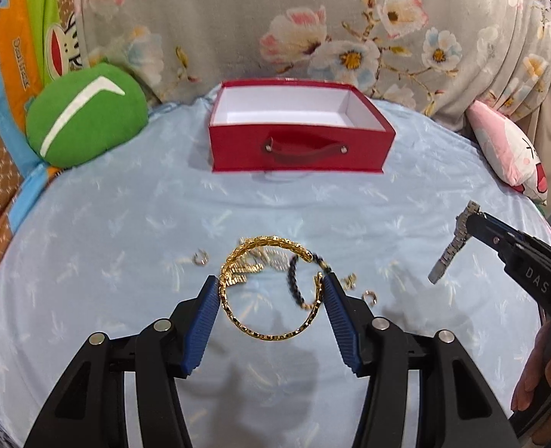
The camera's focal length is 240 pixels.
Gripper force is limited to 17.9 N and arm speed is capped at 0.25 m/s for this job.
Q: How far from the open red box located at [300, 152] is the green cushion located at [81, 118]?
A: Approximately 520 millimetres.
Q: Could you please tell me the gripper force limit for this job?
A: The gripper force limit is 17.9 N.
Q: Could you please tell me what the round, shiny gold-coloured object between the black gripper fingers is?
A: It appears to be a gold-coloured bangle.
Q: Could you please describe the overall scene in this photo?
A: A black two-fingered gripper holds a gold-coloured bangle above a bed covered with a pale blue sheet. Several pieces of jewellery lie on the sheet, with a red box with a white interior behind them and cushions near the edges. Another dark gripper at the right holds a narrow, silvery patterned band.
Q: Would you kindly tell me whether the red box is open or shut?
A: The red box is open.
